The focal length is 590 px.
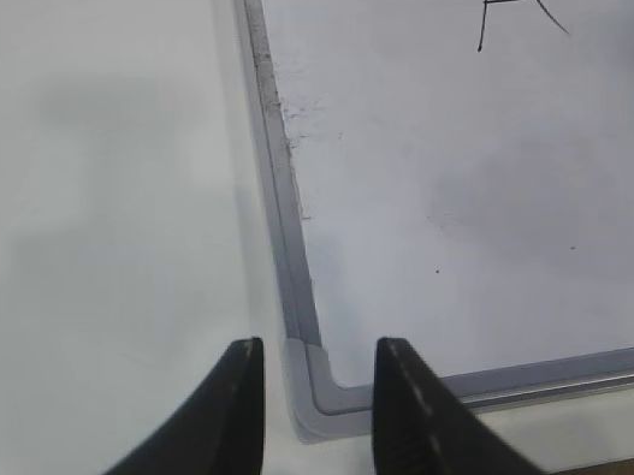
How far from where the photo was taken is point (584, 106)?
0.364 metres

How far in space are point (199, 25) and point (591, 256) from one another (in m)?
0.274

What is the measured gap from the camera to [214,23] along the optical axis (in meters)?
0.383

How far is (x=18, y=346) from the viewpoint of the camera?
291 mm

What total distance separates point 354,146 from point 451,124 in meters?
0.061

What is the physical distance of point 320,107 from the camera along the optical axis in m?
0.356

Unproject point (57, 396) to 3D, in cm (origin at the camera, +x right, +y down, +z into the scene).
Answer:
(-12.3, 7.5, 28.3)

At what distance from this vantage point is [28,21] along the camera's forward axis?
1.232 feet

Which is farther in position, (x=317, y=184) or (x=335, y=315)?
(x=317, y=184)

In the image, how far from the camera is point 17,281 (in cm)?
30.4

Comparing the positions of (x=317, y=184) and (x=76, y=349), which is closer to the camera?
(x=76, y=349)

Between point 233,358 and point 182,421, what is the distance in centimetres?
2.1

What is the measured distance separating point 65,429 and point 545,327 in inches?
9.37

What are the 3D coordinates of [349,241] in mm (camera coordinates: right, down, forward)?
(18, 2, 320)

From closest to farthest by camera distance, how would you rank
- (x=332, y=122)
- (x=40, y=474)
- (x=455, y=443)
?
(x=455, y=443) < (x=40, y=474) < (x=332, y=122)

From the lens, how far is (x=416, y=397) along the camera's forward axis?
0.304 ft

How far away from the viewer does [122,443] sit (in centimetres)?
27.6

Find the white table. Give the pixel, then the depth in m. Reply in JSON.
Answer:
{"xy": [82, 196], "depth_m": 0.327}
